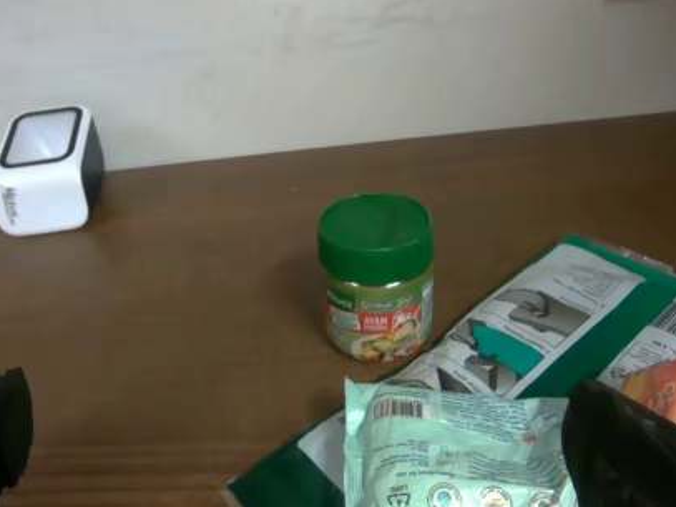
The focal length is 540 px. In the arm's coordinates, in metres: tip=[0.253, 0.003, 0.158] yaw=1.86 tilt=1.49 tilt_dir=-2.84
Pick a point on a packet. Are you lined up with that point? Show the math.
Packet: at (450, 452)
Going straight down, the gripper lands: below the picture
Error right in the picture ≈ 0.054 m
Error up in the picture ≈ 0.081 m
Picture right, in the arm's axes = (cos(yaw), sin(yaw)) = (cos(1.86), sin(1.86)) = (-0.285, 0.958)
Picture up, in the arm's axes = (-sin(yaw), cos(yaw)) = (-0.958, -0.285)
Move = error right · picture right + error up · picture up = 0.054 · (-0.285, 0.958) + 0.081 · (-0.958, -0.285) = (-0.093, 0.029) m
Goal = tip + move = (0.253, 0.003) + (-0.093, 0.029) = (0.160, 0.032) m
Distance to move = √((-0.093)² + 0.029²) = 0.097 m
Lined up (within 0.02 m)? 0.097 ≥ 0.02, so no
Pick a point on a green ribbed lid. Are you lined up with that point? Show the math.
Green ribbed lid: at (374, 230)
Going straight down, the gripper lands: below the picture
Error right in the picture ≈ 0.039 m
Error up in the picture ≈ 0.191 m
Picture right, in the arm's axes = (cos(yaw), sin(yaw)) = (cos(1.86), sin(1.86)) = (-0.285, 0.958)
Picture up, in the arm's axes = (-sin(yaw), cos(yaw)) = (-0.958, -0.285)
Move = error right · picture right + error up · picture up = 0.039 · (-0.285, 0.958) + 0.191 · (-0.958, -0.285) = (-0.194, -0.017) m
Goal = tip + move = (0.253, 0.003) + (-0.194, -0.017) = (0.059, -0.014) m
Distance to move = √((-0.194)² + (-0.017)²) = 0.195 m
Lined up (within 0.02 m)? 0.195 ≥ 0.02, so no
